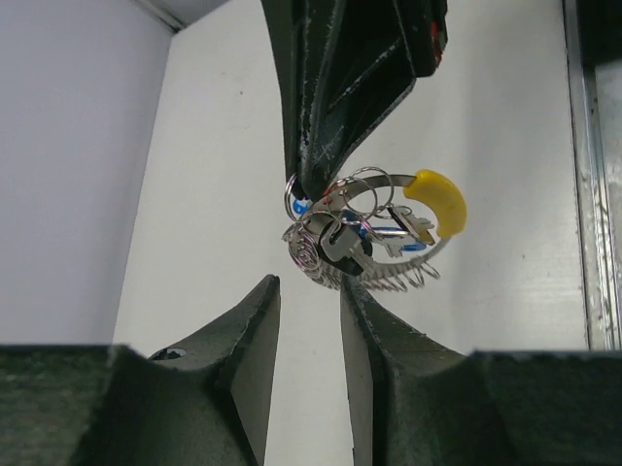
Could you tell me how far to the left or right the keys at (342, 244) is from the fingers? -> Roughly 1.4 cm right for the keys at (342, 244).
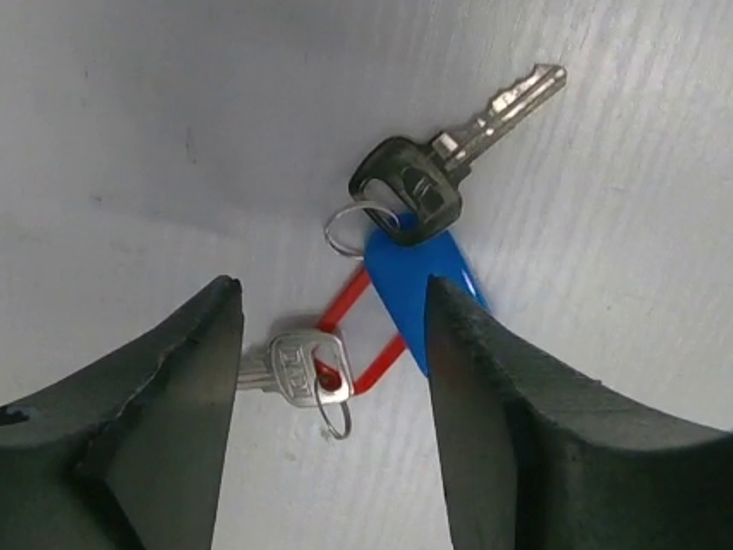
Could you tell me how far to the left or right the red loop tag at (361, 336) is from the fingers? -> Roughly 0.7 cm right for the red loop tag at (361, 336).
